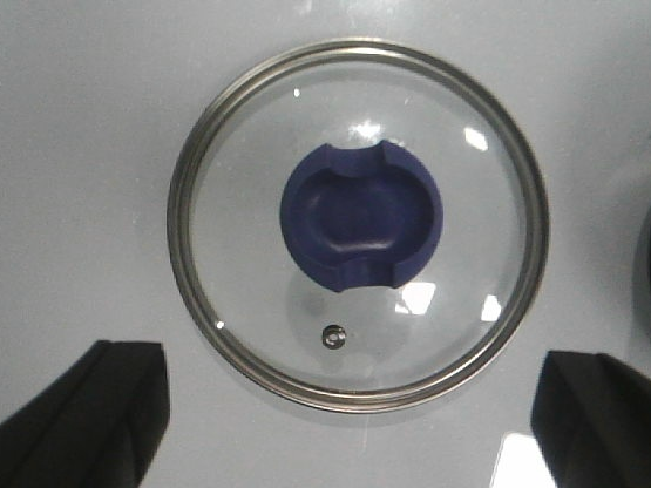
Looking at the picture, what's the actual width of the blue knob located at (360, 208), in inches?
2.4 in
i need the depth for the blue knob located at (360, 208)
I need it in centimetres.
22.2 cm
